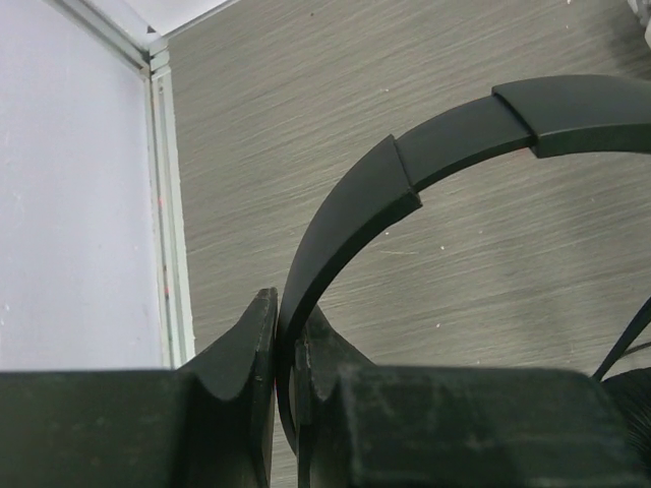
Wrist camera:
The estimated depth of point x=107, y=330 from the camera is 49 cm.
From where the picture was taken, point x=561, y=257 is about 39 cm away.
The depth of point x=163, y=230 is 59 cm.
Point x=93, y=308 and point x=543, y=298 differ in depth, and the closer of them is point x=543, y=298.
Judging by eye, point x=229, y=63 is 58 cm from the camera.
The estimated depth of point x=358, y=35 from the camera is 52 cm.
